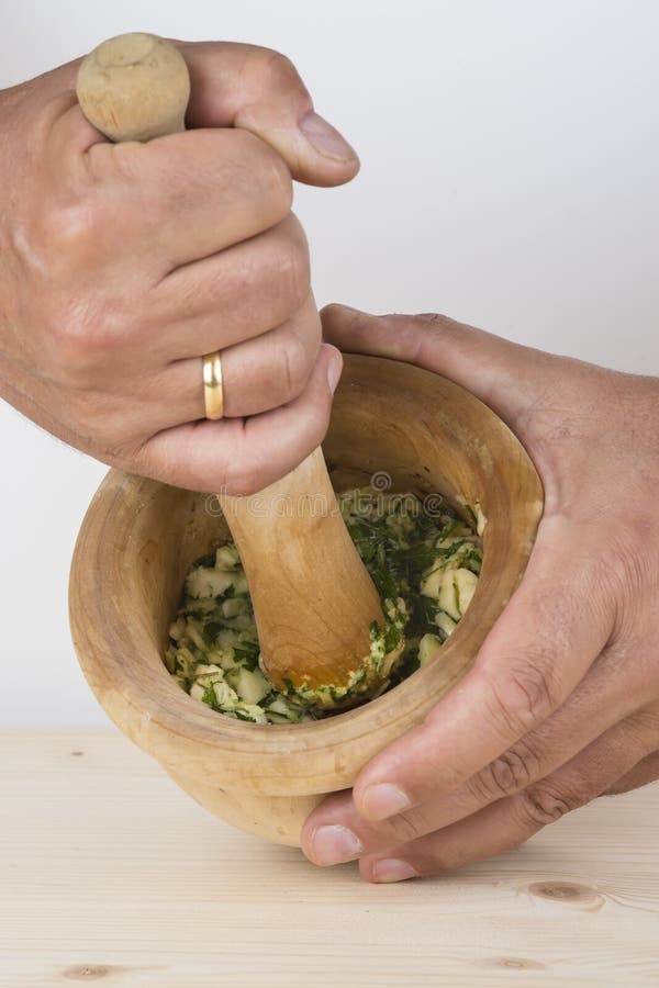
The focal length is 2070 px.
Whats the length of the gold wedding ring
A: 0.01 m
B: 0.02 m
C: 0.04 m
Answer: B
